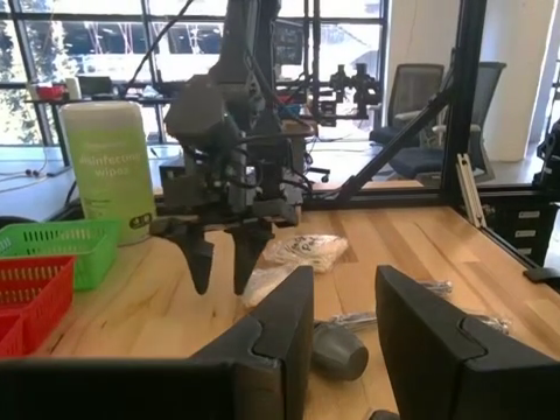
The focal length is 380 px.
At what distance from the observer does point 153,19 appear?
3803 mm

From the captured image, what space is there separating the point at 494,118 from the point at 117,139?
431.9cm

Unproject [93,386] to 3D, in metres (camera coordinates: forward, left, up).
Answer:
(0.036, 0.017, -0.016)

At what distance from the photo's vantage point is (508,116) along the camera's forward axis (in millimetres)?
3867

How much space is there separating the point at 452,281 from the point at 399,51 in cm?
392.9

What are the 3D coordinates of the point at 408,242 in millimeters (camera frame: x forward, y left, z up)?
(596, -210, -52)

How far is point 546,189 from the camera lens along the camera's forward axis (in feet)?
2.402

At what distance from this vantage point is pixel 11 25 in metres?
3.923

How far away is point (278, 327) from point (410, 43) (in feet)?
14.248

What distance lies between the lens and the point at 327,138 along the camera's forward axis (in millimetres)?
3629

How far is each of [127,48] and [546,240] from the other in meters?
4.116

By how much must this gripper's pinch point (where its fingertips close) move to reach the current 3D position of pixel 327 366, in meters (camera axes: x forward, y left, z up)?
(0.210, -0.020, -0.114)

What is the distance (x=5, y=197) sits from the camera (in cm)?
352.4

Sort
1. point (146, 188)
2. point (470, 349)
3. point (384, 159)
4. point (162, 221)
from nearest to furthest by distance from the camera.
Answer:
point (470, 349) → point (162, 221) → point (146, 188) → point (384, 159)

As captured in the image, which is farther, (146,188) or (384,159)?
(384,159)

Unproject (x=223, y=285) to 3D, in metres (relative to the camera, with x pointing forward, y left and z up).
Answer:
(0.498, 0.072, -0.098)

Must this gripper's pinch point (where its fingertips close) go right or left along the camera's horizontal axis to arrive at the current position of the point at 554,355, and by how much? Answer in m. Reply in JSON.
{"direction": "right", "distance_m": 0.248}

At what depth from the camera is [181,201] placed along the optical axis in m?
0.408

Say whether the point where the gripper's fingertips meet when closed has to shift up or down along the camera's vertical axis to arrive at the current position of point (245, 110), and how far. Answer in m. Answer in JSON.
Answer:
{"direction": "up", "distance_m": 0.134}

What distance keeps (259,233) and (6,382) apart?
396 millimetres

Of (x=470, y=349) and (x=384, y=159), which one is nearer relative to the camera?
(x=470, y=349)

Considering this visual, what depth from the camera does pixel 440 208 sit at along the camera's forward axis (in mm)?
736

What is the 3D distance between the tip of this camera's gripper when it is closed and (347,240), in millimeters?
512

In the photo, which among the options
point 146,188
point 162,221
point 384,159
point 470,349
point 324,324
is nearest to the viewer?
point 470,349

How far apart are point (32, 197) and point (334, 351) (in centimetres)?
387.7

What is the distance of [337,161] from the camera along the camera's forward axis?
3410 millimetres
